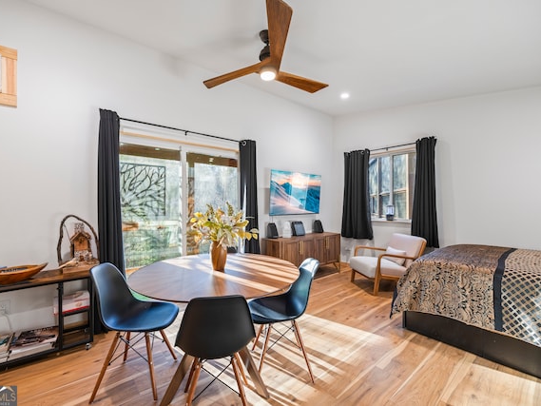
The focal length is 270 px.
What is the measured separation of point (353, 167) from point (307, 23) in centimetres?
315

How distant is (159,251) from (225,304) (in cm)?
222

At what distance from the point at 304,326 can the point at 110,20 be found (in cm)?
363

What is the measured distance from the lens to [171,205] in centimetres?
341

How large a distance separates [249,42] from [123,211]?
7.60 feet

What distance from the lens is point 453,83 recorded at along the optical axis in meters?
3.94

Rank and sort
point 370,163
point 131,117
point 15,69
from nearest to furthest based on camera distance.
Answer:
1. point 15,69
2. point 131,117
3. point 370,163

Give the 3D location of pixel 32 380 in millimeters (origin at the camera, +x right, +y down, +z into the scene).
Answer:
(-1739, 1301, 1934)

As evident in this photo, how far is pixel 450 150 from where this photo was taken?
4.53 meters

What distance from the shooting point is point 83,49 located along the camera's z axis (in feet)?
8.62

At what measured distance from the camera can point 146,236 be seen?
3.21 m

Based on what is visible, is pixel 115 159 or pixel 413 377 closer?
pixel 413 377

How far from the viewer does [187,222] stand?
3495mm

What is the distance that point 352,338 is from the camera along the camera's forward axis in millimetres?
2684

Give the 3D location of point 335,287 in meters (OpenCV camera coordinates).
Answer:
(0.97, 1.28, 4.17)

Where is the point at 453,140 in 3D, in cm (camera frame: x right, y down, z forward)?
(293, -101, 450)

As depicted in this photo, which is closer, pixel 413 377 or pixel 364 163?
pixel 413 377

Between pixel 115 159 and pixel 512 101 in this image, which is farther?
pixel 512 101

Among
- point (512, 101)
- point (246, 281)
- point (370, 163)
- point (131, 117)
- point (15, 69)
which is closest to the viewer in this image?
point (246, 281)

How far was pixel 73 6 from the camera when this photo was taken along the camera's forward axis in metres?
2.38

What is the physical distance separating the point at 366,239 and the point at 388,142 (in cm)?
184

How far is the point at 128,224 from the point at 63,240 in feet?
2.15

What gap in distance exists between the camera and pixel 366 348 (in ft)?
8.20
